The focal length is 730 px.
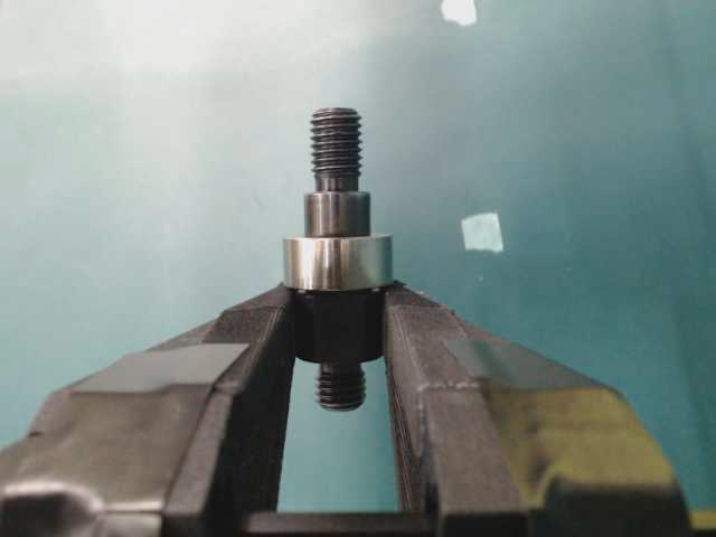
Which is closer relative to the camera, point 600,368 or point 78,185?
point 600,368

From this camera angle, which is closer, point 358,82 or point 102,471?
point 102,471

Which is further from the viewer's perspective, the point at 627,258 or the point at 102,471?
the point at 627,258

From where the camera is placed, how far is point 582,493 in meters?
0.06

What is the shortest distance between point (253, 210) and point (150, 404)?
160mm

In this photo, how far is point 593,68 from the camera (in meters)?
0.23

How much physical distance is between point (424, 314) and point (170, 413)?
0.06 m

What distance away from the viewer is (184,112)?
242 mm

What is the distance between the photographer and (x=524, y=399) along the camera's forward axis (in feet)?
0.25

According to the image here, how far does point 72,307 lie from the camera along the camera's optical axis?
23.0 cm

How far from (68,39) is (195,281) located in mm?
103

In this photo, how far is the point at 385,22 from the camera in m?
0.24

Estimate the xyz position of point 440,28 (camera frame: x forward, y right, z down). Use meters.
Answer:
(0.237, 0.029, -0.082)

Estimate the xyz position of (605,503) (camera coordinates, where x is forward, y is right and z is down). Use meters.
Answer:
(0.062, 0.022, 0.019)

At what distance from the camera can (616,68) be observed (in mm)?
225

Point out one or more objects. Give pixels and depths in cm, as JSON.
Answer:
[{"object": "shaft", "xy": [337, 168], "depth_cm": 15.5}, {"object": "scrap", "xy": [483, 232], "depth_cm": 21.9}, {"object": "shiny grey washer", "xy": [337, 261], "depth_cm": 14.9}]

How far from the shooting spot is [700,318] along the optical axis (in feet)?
0.69

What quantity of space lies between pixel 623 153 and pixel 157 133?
0.489 feet
